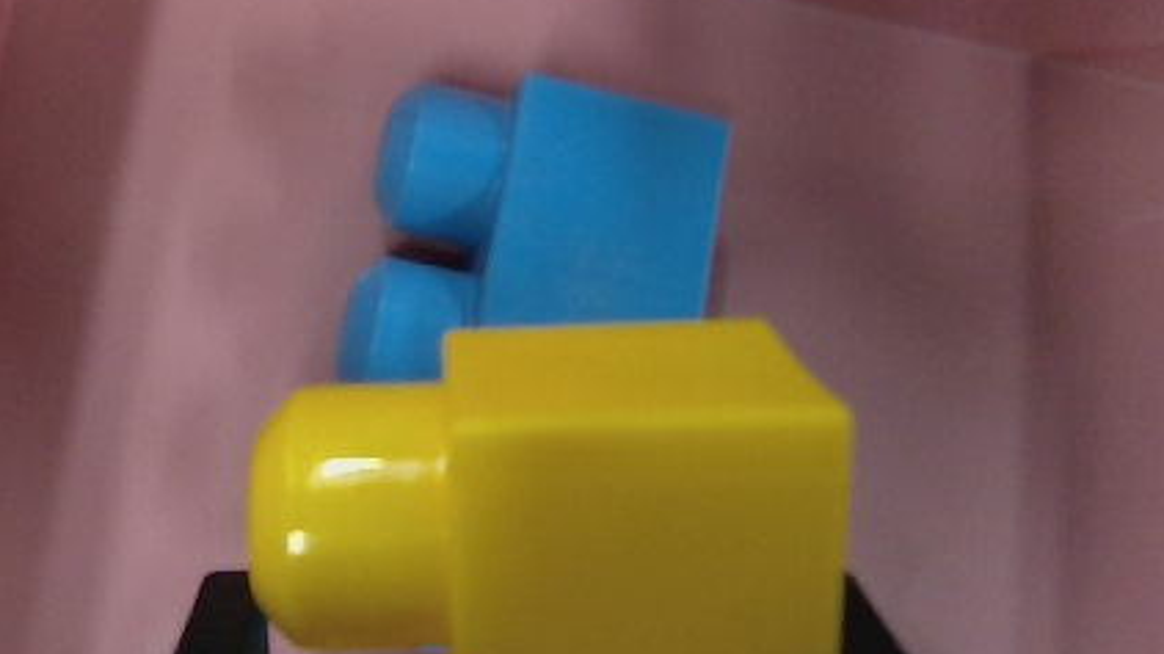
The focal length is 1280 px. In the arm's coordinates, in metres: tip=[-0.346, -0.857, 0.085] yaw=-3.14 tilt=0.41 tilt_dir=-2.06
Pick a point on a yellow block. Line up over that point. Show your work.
Yellow block: at (558, 558)
Going straight down, the gripper lands at: (542, 621)
Gap right in the image ≈ -0.009 m
Gap up in the image ≈ 0.009 m
Image right, in the arm's axes = (cos(yaw), sin(yaw)) = (cos(-3.14), sin(-3.14)) = (-1.000, -0.002)
Image up, in the arm's axes = (-sin(yaw), cos(yaw)) = (0.002, -1.000)
Move = gap right * image right + gap up * image up = -0.009 * (-1.000, -0.002) + 0.009 * (0.002, -1.000) = (0.009, -0.009) m
Goal = tip + move = (-0.346, -0.857) + (0.009, -0.009) = (-0.337, -0.866) m
Distance to move = sqrt(0.009^2 + (-0.009)^2) = 0.013 m
Already lined up (within 0.02 m)? 0.013 < 0.02, so yes
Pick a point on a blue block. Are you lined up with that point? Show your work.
Blue block: at (591, 211)
Going straight down, the gripper lands at: (542, 621)
Gap right in the image ≈ 0.023 m
Gap up in the image ≈ 0.062 m
Image right, in the arm's axes = (cos(yaw), sin(yaw)) = (cos(-3.14), sin(-3.14)) = (-1.000, -0.002)
Image up, in the arm's axes = (-sin(yaw), cos(yaw)) = (0.002, -1.000)
Move = gap right * image right + gap up * image up = 0.023 * (-1.000, -0.002) + 0.062 * (0.002, -1.000) = (-0.023, -0.062) m
Goal = tip + move = (-0.346, -0.857) + (-0.023, -0.062) = (-0.369, -0.919) m
Distance to move = sqrt((-0.023)^2 + (-0.062)^2) = 0.066 m
Lined up (within 0.02 m)? 0.066 >= 0.02, so no
